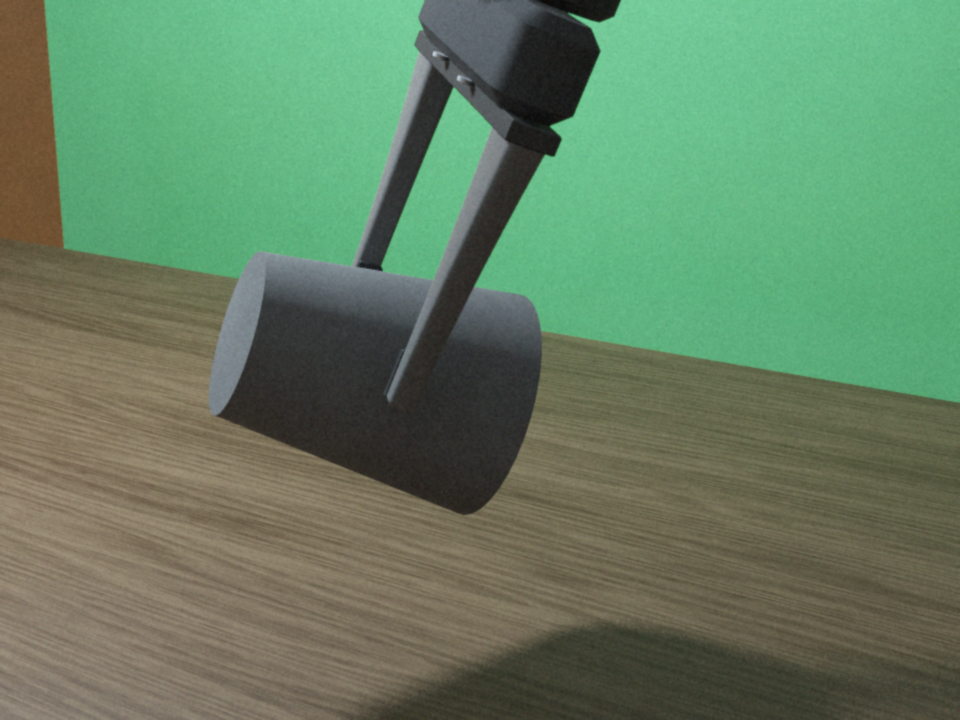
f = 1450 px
**Question:** Teleop here, how wide is the cup so I can set the jaws?
**Answer:** about 6.2 cm

**Question:** From this vantage point, how far off is the cup?
**Answer:** about 42.8 cm

**Question:** what length is the cup
**Answer:** about 10.4 cm

